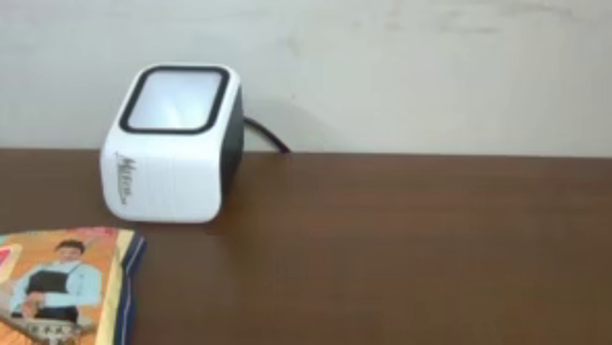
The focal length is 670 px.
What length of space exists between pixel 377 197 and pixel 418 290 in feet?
0.45

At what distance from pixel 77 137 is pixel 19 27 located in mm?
107

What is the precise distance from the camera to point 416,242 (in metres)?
0.48

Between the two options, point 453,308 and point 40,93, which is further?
point 40,93

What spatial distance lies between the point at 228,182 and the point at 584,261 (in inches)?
10.72

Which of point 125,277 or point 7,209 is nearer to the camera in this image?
point 125,277

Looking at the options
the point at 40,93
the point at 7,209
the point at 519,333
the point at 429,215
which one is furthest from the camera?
the point at 40,93

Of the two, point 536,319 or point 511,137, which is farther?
point 511,137

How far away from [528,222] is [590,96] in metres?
0.16

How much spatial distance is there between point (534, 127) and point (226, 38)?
0.29m

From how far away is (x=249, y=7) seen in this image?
595 millimetres

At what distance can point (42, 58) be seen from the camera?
63.7 centimetres

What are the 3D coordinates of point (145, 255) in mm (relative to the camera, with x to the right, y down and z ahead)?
(-112, 59, 484)

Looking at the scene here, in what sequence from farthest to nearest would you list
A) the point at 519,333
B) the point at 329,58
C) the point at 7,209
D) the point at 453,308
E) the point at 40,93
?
the point at 40,93 > the point at 329,58 > the point at 7,209 > the point at 453,308 > the point at 519,333

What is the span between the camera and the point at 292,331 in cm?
39.4

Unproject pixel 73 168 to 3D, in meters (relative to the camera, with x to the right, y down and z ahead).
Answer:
(-0.206, -0.002, 0.626)

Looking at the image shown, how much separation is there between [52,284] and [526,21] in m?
0.42

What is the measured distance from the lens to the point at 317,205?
0.54 meters

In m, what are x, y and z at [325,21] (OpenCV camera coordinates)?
(0.019, -0.128, 0.592)

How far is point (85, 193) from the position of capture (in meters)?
0.58

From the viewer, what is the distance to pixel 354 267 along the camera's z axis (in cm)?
45.5

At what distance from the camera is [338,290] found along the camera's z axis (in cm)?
43.0

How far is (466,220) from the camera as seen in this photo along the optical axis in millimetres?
507
